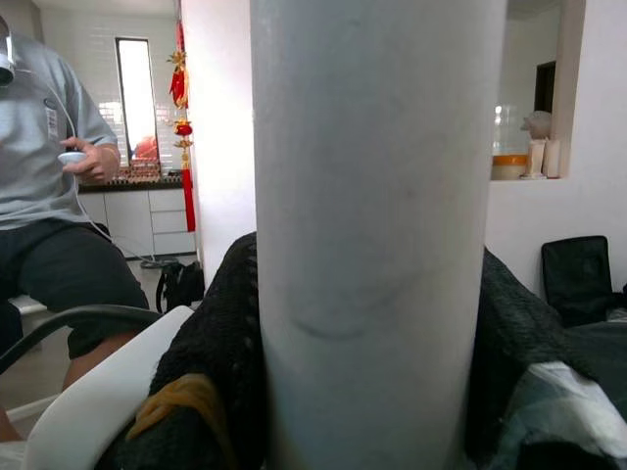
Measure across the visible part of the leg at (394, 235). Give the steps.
True size ≈ 3.3 cm
Edges: (259, 235), (484, 235)
Size in pixels = 484 - 259 = 225 px
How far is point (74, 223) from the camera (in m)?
0.965
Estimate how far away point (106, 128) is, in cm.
118.3
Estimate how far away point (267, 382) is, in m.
0.062
